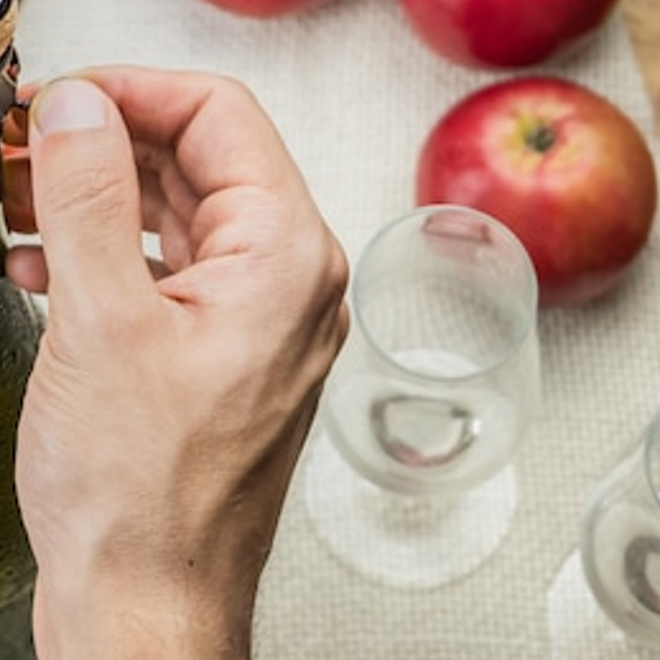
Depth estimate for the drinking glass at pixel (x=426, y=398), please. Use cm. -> 86.3
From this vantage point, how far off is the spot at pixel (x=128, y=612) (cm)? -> 66.3
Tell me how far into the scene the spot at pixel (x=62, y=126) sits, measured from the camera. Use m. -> 0.670
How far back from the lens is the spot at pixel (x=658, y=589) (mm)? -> 858
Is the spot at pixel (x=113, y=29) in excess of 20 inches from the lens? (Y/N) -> Y
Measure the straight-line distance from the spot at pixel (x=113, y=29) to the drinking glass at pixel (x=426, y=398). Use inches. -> 6.8
